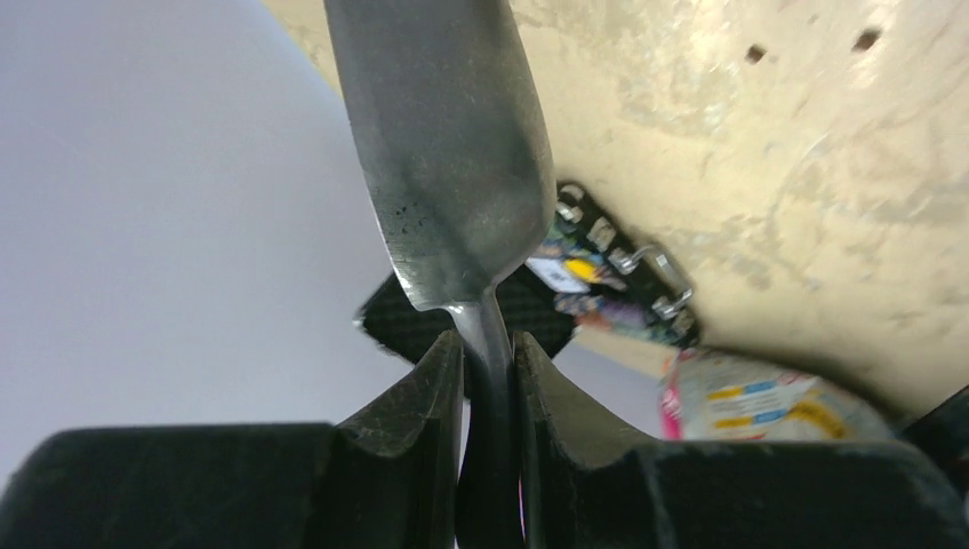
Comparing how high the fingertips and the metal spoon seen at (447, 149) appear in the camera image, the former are lower.
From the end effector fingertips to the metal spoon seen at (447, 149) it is 7.3 centimetres.
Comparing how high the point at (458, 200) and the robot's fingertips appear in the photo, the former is higher.
